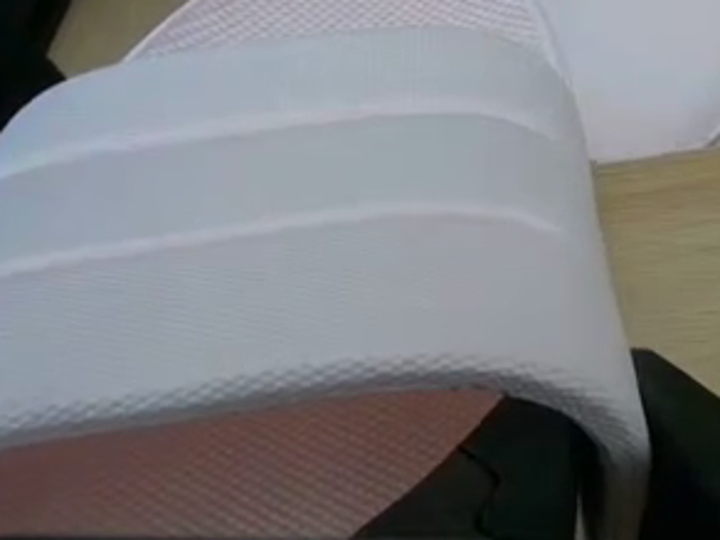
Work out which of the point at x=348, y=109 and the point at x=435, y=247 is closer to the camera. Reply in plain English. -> The point at x=435, y=247 is the nearer one.
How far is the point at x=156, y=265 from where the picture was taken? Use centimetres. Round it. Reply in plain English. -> About 9 cm.
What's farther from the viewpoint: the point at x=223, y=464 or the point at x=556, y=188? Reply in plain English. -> The point at x=223, y=464 lies farther out.
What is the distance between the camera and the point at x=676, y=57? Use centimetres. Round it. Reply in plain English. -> Looks like 20 cm.
